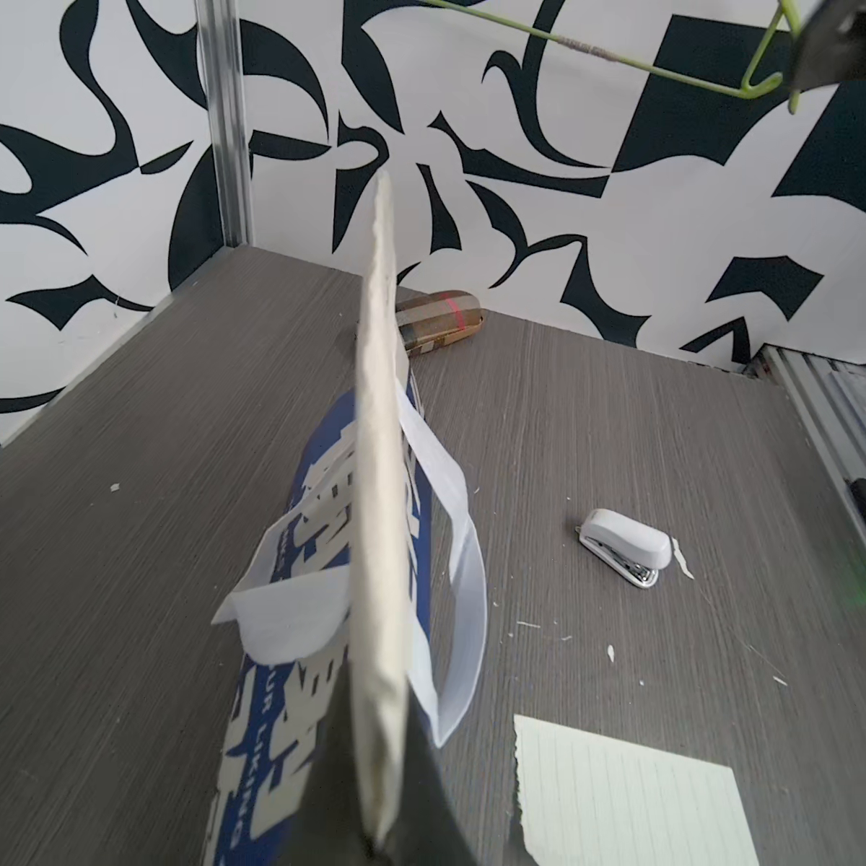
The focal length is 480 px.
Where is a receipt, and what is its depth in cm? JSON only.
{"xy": [623, 802], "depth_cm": 27.4}
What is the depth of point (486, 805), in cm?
26.8
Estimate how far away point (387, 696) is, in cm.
4.9
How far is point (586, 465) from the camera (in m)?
0.45
